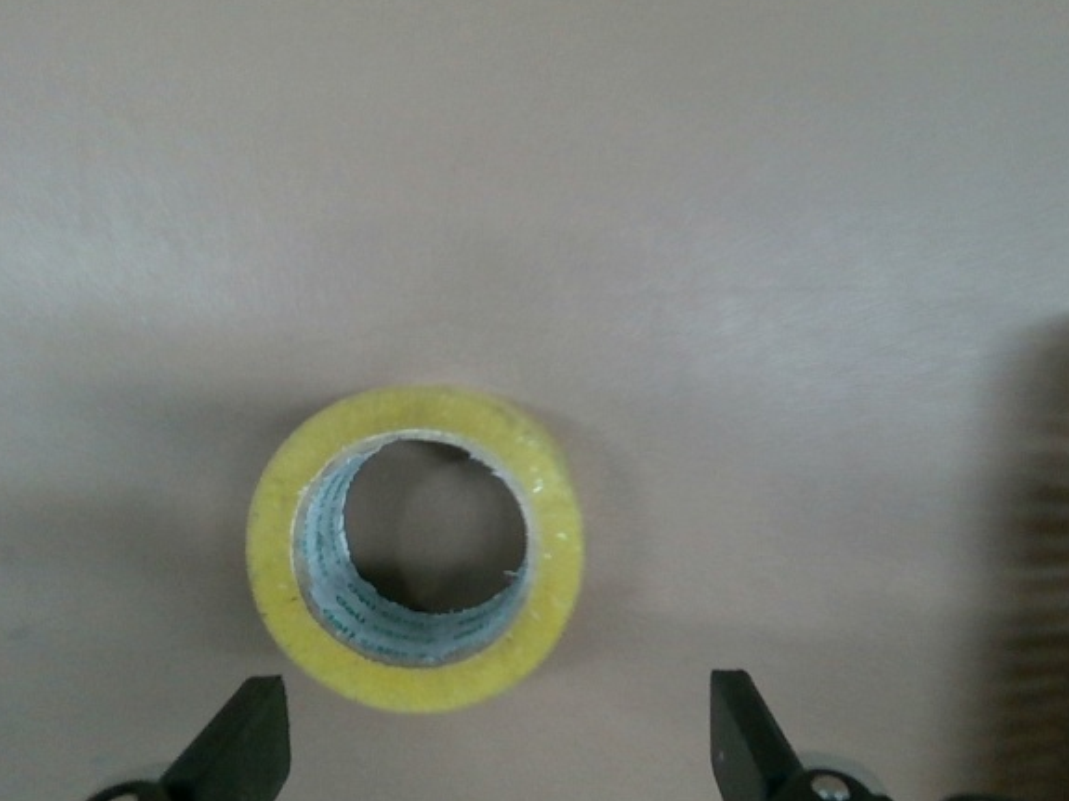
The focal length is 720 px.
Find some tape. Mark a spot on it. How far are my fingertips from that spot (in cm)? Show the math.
Where the fingertips would meet: at (500, 686), depth ≈ 16.4 cm
Tape: at (400, 658), depth ≈ 23.7 cm
Ahead = object depth - fingertip depth = 23.7 - 16.4 = 7.3 cm
Right of the fingertips ≈ -3.8 cm
Down from the fingertips ≈ 1.7 cm
Distance = sqrt(ahead^2 + right^2 + down^2) = sqrt(7.3^2 + (-3.8)^2 + 1.7^2) = 8.4 cm
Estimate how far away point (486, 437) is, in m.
0.227
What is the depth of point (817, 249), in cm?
26.9
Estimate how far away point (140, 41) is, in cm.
26.6
